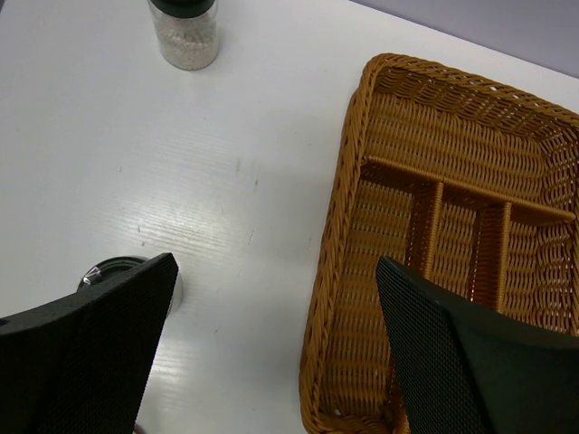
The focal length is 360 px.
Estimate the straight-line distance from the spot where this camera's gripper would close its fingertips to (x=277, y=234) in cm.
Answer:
23.5

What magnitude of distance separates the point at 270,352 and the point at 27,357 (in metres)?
0.319

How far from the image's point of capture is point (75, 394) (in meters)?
0.082

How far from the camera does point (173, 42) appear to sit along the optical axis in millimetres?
346

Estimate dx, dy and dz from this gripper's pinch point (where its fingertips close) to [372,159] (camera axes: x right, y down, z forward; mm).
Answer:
(90, -77, 204)

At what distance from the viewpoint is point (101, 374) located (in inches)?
3.67

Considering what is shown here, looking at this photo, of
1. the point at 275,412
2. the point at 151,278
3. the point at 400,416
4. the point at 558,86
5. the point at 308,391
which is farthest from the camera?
the point at 558,86

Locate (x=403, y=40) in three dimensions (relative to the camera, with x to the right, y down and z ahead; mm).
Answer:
(149, -230, 451)

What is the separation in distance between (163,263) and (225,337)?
0.245m

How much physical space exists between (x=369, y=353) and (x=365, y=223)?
13.9 cm

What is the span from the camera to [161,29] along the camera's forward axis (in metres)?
0.331

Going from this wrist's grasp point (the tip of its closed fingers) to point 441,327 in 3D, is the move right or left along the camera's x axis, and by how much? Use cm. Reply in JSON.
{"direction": "right", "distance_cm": 4.4}

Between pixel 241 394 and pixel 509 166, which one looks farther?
pixel 509 166

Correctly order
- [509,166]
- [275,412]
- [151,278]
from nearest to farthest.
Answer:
[151,278], [275,412], [509,166]

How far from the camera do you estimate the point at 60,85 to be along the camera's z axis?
0.364 meters

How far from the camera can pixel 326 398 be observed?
1.181ft

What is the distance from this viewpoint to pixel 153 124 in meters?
0.376

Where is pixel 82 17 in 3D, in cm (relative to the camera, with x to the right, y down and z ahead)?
(-22.2, -21.8, 37.8)

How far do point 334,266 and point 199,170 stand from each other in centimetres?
17.4

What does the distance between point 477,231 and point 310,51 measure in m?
0.292

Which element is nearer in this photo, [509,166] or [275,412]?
[275,412]

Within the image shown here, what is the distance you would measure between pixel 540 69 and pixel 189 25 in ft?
1.554

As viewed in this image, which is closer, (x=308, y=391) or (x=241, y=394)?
(x=308, y=391)

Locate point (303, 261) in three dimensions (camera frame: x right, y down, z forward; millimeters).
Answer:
(17, 46, 385)

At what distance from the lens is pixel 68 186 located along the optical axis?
0.352 metres

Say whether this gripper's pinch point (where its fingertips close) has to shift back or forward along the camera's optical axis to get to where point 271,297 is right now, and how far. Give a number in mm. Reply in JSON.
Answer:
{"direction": "forward", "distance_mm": 224}

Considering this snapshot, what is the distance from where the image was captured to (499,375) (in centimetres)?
6.2
